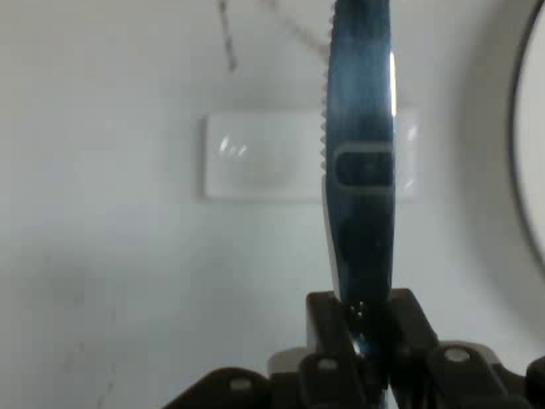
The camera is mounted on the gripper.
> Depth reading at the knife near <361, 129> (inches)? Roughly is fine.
The depth is 7 inches.
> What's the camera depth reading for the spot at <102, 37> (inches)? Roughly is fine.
Somewhere near 12 inches.
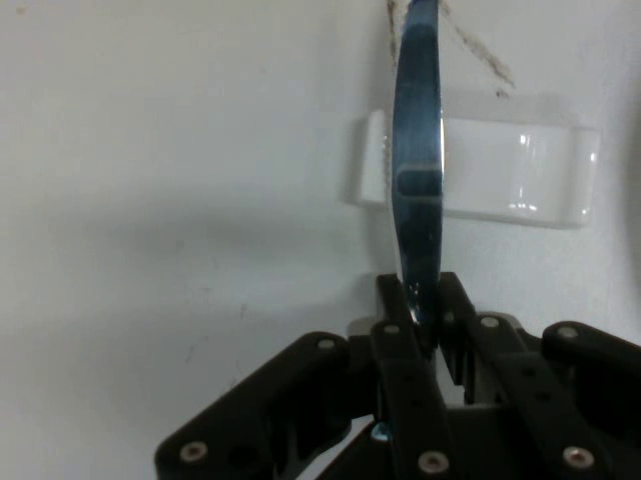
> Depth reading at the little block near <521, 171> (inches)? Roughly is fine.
The depth is 8 inches.
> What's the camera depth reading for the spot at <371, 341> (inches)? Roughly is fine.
Somewhere near 6 inches.
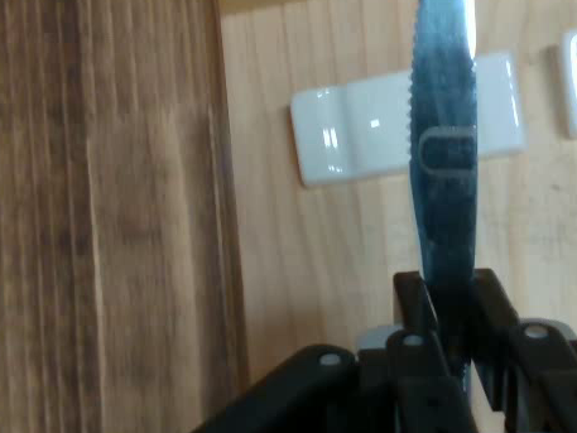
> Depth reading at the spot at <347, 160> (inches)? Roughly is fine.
The depth is 14 inches.
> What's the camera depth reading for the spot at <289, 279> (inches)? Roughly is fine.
Somewhere near 14 inches.
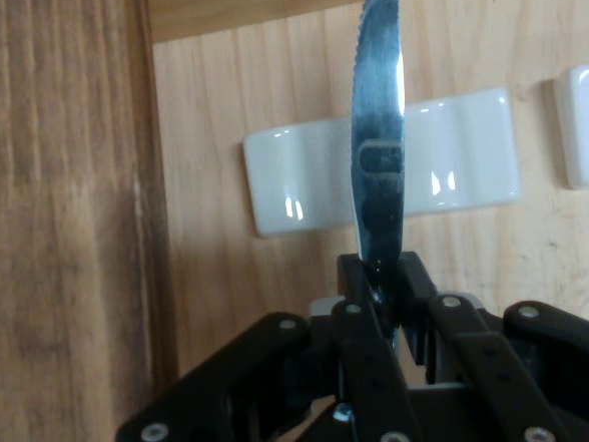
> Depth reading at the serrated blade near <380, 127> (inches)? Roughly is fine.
The depth is 7 inches.
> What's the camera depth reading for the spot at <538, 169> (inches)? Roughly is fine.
Somewhere near 9 inches.
